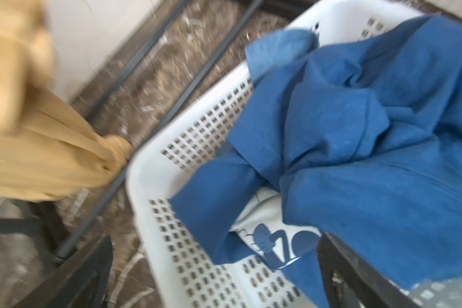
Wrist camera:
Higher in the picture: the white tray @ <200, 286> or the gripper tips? the gripper tips
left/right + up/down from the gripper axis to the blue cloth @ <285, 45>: right 8.0 cm, up 5.7 cm
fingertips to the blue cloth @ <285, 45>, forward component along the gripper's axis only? about 19.2 cm
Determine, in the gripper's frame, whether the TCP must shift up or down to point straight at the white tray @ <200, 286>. down
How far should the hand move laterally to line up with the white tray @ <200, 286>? left 1.6 cm
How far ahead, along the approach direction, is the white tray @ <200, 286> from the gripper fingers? about 5.8 cm
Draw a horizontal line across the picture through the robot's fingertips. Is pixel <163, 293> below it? yes
